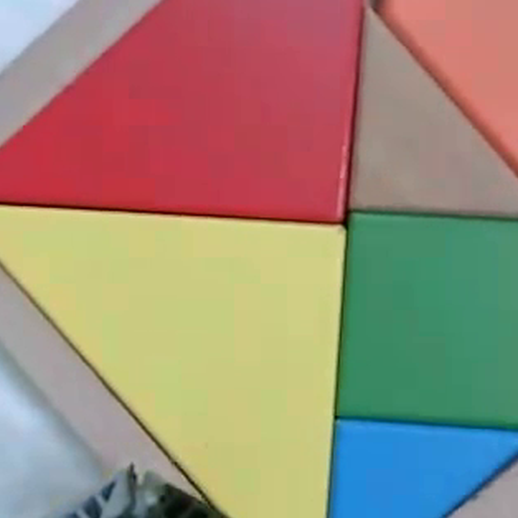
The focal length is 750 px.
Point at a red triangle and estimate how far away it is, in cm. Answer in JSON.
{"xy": [216, 111], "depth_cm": 11.9}
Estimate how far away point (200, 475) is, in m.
0.123
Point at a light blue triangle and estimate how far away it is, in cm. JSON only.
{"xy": [400, 474], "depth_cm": 12.0}
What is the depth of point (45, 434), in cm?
13.2
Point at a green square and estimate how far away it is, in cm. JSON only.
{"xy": [447, 296], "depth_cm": 11.8}
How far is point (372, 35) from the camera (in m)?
0.117
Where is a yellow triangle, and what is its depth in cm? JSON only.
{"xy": [205, 317], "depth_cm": 12.1}
